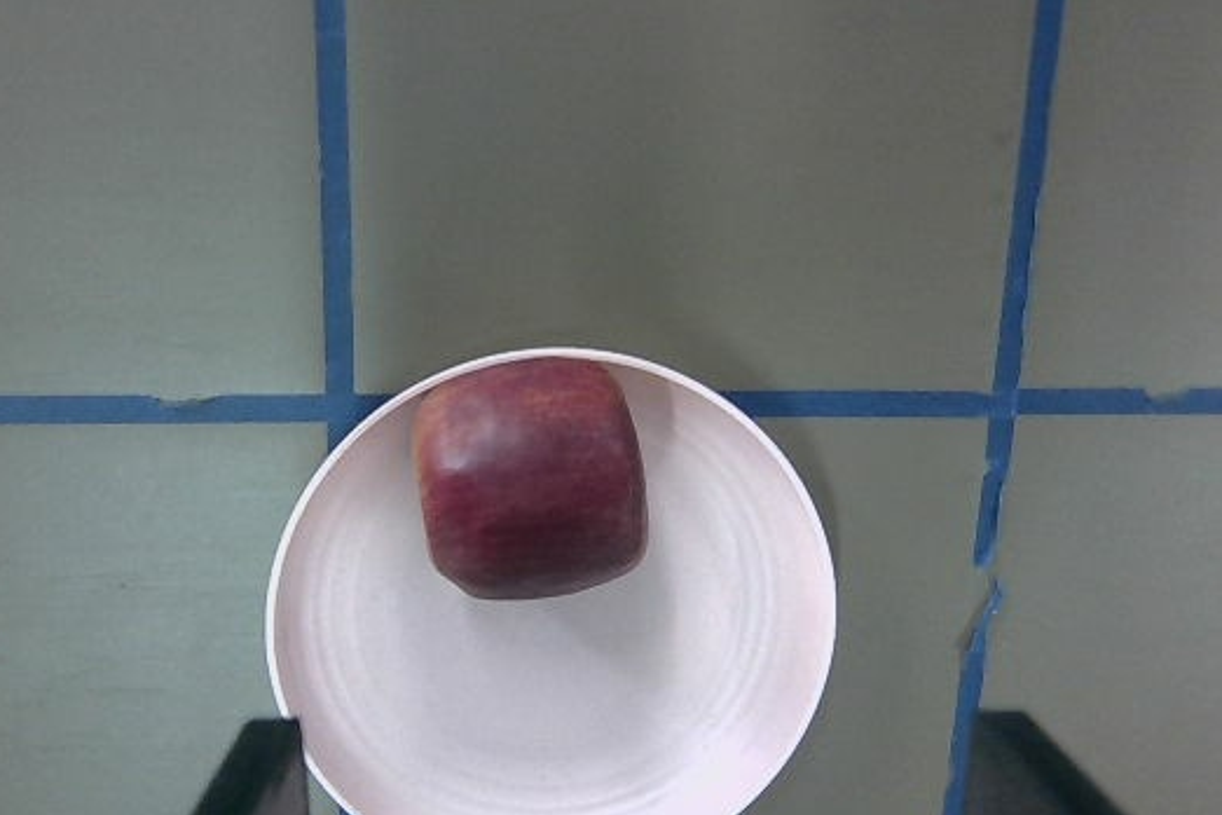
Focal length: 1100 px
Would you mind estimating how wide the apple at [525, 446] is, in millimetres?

roughly 66mm

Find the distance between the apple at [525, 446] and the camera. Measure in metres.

roughly 0.315m

